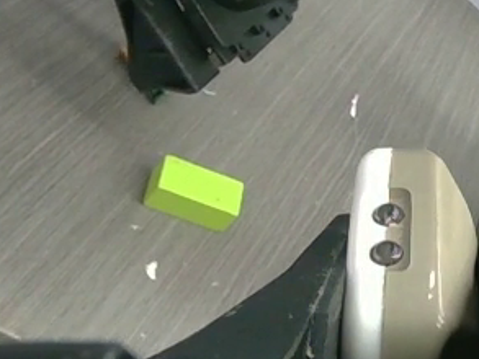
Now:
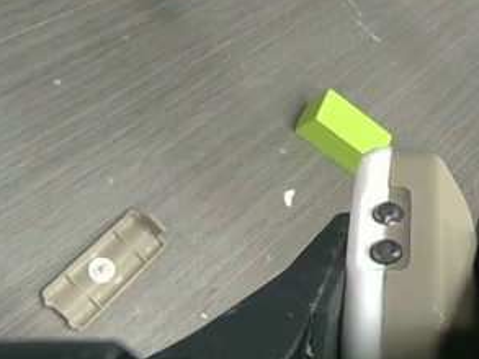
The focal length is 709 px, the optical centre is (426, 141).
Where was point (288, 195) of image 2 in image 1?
[151, 268]
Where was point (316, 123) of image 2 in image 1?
[162, 191]
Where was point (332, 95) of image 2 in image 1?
[172, 160]
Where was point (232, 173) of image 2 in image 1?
[84, 263]
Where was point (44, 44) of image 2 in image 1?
out of view
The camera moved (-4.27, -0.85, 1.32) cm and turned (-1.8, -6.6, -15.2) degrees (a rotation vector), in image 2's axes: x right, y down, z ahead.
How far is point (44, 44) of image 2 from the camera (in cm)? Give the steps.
Same point in image 1: out of view, so can't triangulate
Estimated depth: about 33.5 cm
